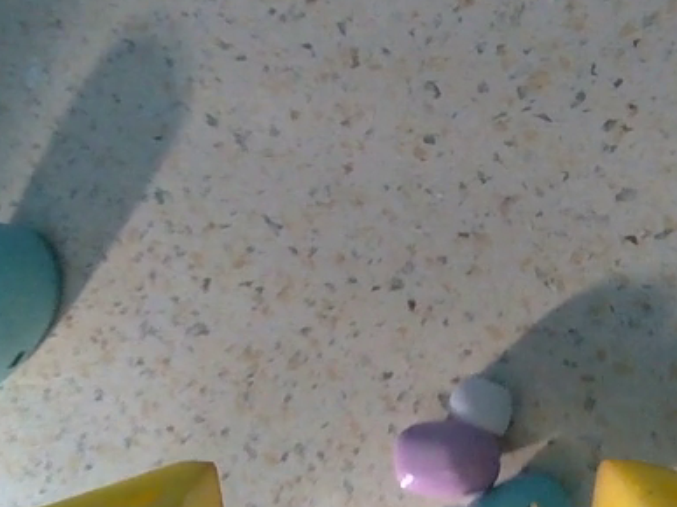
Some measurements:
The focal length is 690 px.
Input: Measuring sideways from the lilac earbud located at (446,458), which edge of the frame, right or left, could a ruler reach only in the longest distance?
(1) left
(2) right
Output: 1
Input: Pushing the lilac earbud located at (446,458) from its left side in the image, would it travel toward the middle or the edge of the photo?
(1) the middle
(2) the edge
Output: 2
